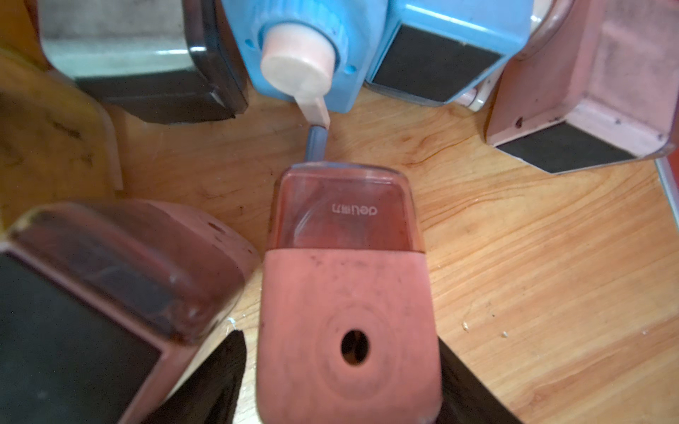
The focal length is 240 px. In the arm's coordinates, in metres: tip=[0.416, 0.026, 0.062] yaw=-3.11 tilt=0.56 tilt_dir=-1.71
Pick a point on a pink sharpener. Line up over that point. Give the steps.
Pink sharpener: at (345, 278)
Spot straight below the gripper: (334, 342)
Offset right in the image ≈ 0.000 m
Offset up in the image ≈ 0.029 m
Image right, in the arm's axes = (cos(yaw), sin(yaw)) = (cos(-3.11), sin(-3.11)) = (-1.000, -0.032)
Image up, in the arm's axes = (-sin(yaw), cos(yaw)) = (0.032, -1.000)
Move = offset right * image right + offset up * image up = 0.000 * (-1.000, -0.032) + 0.029 * (0.032, -1.000) = (0.001, -0.029) m
New position = tip + move = (0.416, 0.026) + (0.001, -0.029) = (0.417, -0.003) m
Length of the move = sqrt(0.001^2 + (-0.029)^2) = 0.029 m
Lined up already (within 0.02 m)? 0.029 >= 0.02, so no
